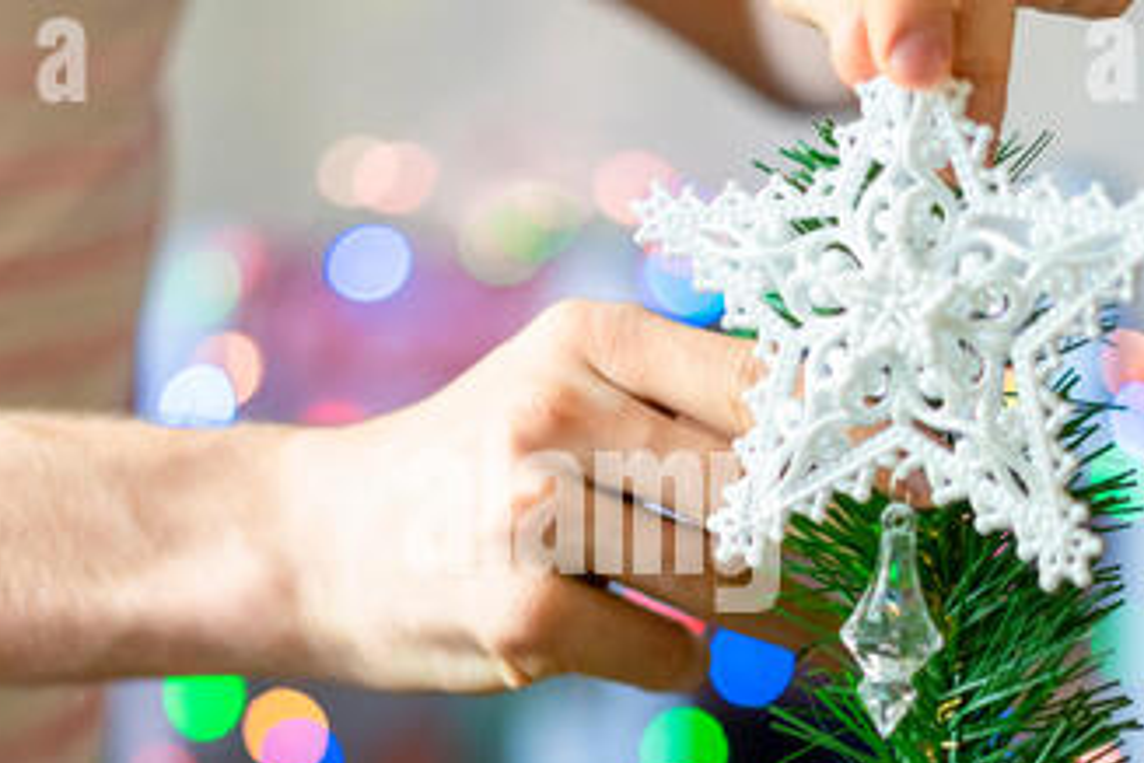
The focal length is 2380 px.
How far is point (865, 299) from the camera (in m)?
0.46
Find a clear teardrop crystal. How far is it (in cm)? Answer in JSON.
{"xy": [893, 624], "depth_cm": 46.3}
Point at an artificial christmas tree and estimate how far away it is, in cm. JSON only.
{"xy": [935, 586], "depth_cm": 49.8}
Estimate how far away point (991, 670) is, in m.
0.49
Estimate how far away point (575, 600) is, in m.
0.51
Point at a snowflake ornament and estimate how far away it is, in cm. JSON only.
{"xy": [911, 323], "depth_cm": 45.3}
